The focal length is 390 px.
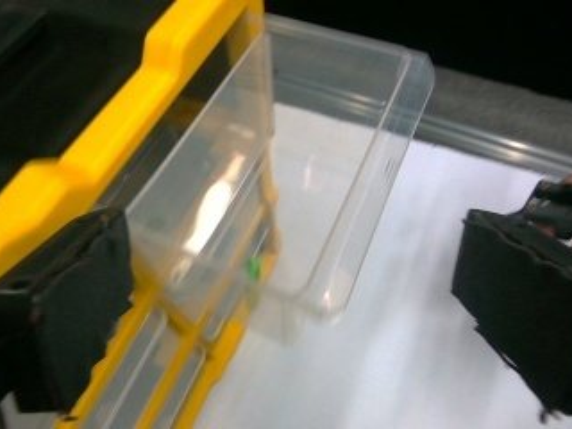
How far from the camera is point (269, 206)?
13.21 inches

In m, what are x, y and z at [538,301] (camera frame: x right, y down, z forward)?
(0.048, 0.016, 0.077)

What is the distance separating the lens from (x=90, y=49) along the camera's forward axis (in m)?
0.153

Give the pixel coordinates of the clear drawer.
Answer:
(342, 134)

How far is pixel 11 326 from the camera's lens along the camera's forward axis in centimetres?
5.9

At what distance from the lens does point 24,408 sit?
64mm

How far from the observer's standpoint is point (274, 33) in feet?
0.602

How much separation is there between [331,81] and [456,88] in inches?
54.22

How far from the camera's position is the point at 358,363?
1.258ft

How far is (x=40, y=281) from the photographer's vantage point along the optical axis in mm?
61

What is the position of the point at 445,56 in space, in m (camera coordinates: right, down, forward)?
(0.519, -0.517, 1.302)

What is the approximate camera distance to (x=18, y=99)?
14.0 centimetres

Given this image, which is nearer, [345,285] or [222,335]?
[345,285]

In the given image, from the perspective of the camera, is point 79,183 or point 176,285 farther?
point 176,285

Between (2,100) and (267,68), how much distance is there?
12.0cm

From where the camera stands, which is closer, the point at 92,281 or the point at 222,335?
the point at 92,281

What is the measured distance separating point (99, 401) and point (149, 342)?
3.7 cm

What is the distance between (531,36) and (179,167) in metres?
1.326
